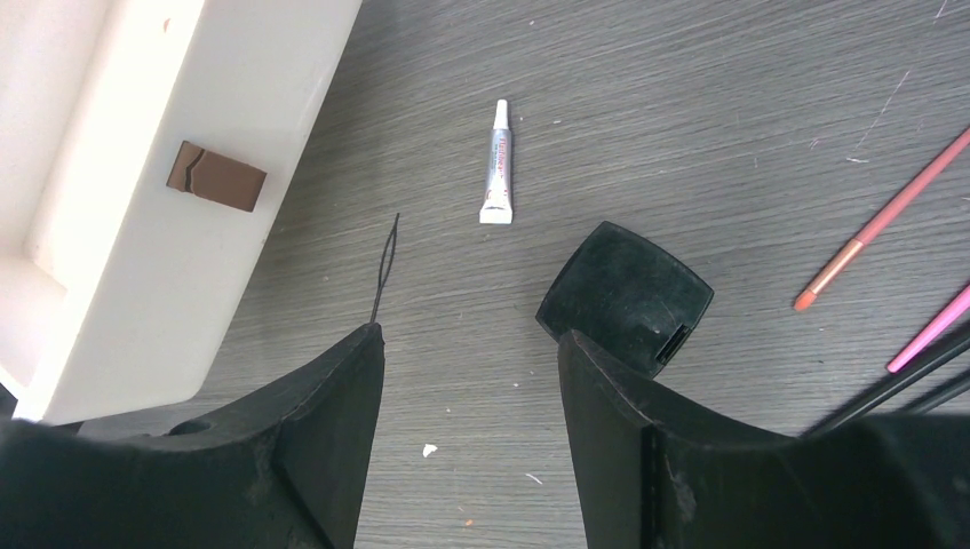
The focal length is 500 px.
Question: In this wrist-cam shot, is the pink pencil @ (957, 305) right of the fingers?
Answer: yes

Question: How far must the arm move sideways so the gripper is aligned with the red pencil @ (911, 191)? Report lengths in inches. A rough figure will do.
Answer: 7 in right

Question: How far is the red pencil @ (911, 191) in front of your fingers, counting only the direction they point? Report lengths in inches. A rough figure will do.
Answer: 3 in

